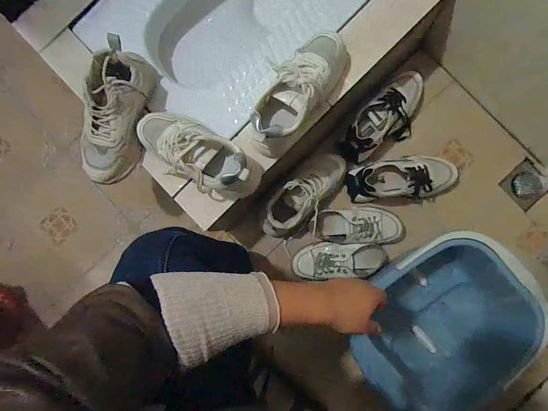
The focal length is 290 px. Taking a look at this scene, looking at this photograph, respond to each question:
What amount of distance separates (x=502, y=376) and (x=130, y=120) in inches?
35.93

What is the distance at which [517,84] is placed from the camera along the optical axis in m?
0.642

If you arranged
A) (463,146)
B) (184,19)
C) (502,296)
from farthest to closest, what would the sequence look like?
1. (463,146)
2. (184,19)
3. (502,296)

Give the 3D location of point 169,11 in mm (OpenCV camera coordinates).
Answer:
(-231, -430, 664)

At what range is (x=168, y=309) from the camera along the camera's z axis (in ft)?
0.838

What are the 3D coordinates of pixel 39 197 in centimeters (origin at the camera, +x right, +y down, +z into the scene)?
(-78.3, -2.3, 99.7)

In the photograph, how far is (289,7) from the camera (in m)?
0.629

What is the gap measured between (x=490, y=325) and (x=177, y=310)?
0.698 meters

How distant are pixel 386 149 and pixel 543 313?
1.587 ft

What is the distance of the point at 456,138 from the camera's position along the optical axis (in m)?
0.785

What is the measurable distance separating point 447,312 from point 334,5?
75.7 cm

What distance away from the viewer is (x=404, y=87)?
2.350ft

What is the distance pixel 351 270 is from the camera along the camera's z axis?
0.706m

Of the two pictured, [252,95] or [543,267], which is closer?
[252,95]

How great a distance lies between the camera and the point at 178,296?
26.8 centimetres

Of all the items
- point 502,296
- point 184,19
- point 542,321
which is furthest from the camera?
point 184,19

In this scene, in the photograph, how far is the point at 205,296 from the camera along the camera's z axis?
0.909 ft

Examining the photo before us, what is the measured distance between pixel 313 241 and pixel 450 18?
0.596m

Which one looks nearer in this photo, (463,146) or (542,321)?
(542,321)

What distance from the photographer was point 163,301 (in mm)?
258

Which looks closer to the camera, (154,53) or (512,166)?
(154,53)

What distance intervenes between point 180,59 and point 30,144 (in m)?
0.553

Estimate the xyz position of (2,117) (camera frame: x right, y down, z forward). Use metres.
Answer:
(-0.742, -0.239, 0.825)
